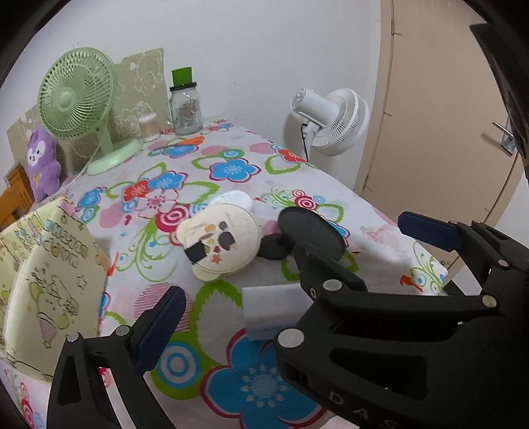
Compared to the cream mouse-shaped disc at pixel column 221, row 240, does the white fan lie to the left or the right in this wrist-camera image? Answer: Right
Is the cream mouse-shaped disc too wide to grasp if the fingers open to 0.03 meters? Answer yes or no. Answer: Yes
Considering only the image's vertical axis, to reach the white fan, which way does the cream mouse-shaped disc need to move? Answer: Up
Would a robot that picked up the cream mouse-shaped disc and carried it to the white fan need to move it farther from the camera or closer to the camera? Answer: Farther
